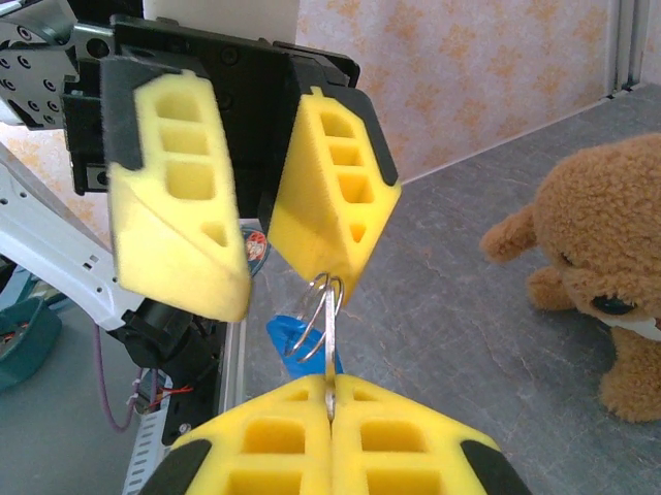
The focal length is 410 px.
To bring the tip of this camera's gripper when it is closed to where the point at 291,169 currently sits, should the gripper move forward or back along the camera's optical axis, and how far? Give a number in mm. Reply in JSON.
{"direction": "forward", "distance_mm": 40}

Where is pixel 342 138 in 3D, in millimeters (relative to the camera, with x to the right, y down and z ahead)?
(2, -32, 121)

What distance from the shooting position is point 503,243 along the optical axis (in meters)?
0.343

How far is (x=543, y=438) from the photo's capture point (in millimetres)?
337

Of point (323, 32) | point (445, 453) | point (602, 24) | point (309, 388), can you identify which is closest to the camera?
point (445, 453)

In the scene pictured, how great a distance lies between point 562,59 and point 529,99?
0.076 meters

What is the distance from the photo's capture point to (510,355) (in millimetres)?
401

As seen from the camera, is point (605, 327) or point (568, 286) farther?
point (605, 327)

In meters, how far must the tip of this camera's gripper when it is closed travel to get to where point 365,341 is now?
0.395

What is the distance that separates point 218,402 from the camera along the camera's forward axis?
1.611 ft

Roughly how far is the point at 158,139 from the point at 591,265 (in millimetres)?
259

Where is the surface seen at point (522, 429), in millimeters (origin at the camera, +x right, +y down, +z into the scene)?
(163, 162, 349)

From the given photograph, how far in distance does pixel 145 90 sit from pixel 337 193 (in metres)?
0.054

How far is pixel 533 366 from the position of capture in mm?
383

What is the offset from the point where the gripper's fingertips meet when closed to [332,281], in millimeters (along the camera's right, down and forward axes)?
(-1, -25, 14)

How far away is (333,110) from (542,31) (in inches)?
26.70

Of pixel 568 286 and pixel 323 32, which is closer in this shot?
pixel 568 286

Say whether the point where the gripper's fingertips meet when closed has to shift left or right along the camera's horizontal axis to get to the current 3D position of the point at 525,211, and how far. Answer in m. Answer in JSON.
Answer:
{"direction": "right", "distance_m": 0.153}

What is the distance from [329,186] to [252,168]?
58 mm

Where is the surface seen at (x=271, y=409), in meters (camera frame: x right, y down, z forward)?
(-0.012, 0.031, 0.074)

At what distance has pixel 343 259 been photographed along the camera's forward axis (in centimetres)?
10.2

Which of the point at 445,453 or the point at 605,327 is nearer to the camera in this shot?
the point at 445,453

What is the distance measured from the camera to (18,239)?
372 millimetres

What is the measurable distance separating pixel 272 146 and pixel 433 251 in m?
0.427

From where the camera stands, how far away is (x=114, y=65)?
10.0 cm

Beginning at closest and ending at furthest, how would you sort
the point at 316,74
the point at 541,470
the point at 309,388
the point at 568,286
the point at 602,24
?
the point at 309,388 → the point at 316,74 → the point at 568,286 → the point at 541,470 → the point at 602,24

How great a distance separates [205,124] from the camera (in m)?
0.101
